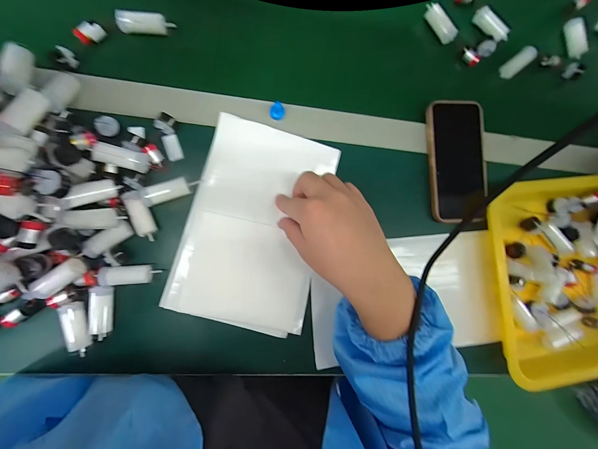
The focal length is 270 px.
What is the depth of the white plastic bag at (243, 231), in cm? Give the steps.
Edges: (289, 133), (228, 323)
Physical span ≈ 24.2 cm
Span in the image = √((289 - 228)² + (323 - 133)²) = 200 px
Distance from the camera = focal length × physical span / span in the image = 270 × 24.2 / 200 = 32.7 cm
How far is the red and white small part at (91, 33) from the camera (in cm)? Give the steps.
Edges: (80, 23), (100, 42)
Physical span ≈ 3.2 cm
Span in the image = √((100 - 80)² + (42 - 23)²) = 28 px
Distance from the camera = focal length × physical span / span in the image = 270 × 3.2 / 28 = 30.9 cm
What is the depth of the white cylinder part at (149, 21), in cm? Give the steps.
Edges: (115, 21), (176, 25)
Physical span ≈ 7.3 cm
Span in the image = √((176 - 115)² + (25 - 21)²) = 61 px
Distance from the camera = focal length × physical span / span in the image = 270 × 7.3 / 61 = 32.3 cm
